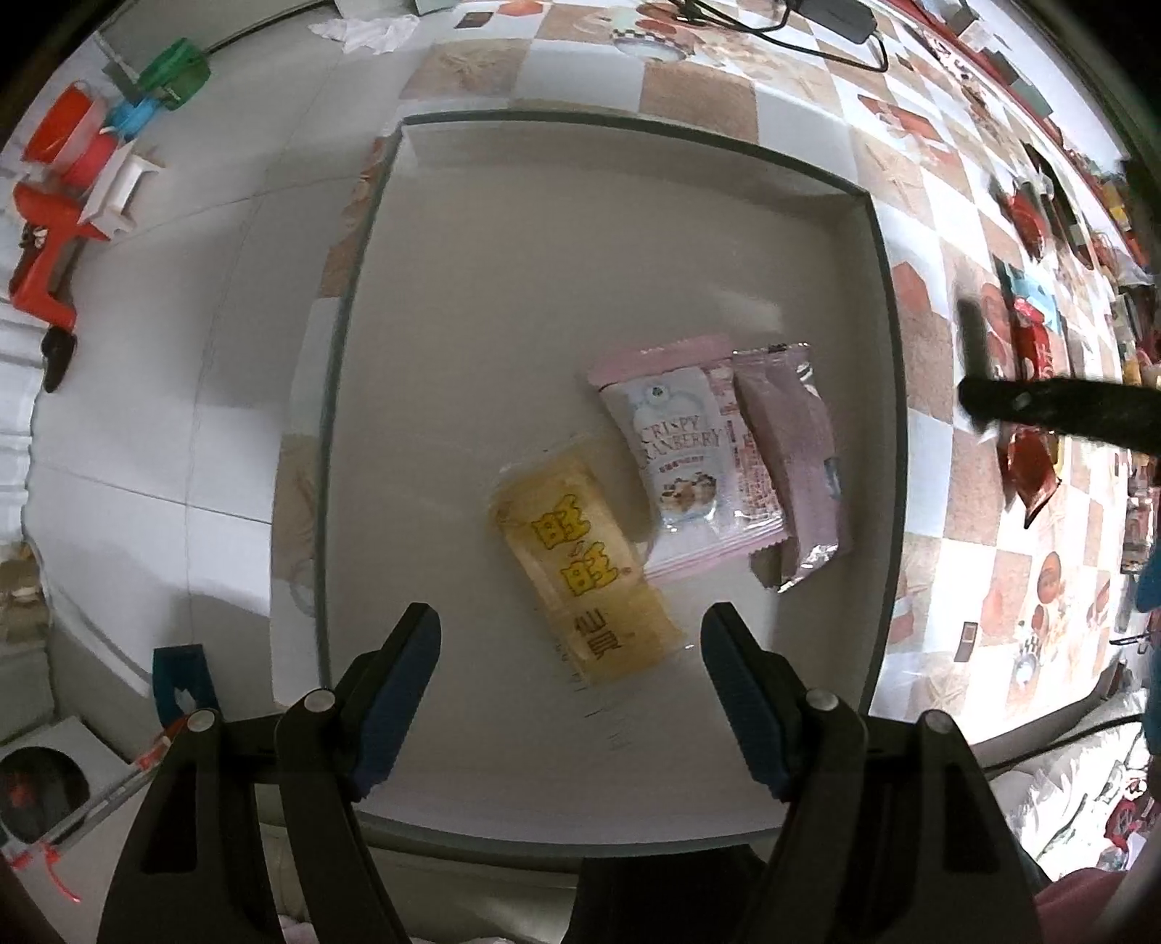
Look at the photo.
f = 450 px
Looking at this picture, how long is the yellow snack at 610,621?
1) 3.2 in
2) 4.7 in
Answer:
1
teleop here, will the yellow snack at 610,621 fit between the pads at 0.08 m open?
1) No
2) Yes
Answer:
2
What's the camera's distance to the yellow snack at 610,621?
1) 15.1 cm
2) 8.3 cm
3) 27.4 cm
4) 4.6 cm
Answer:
1
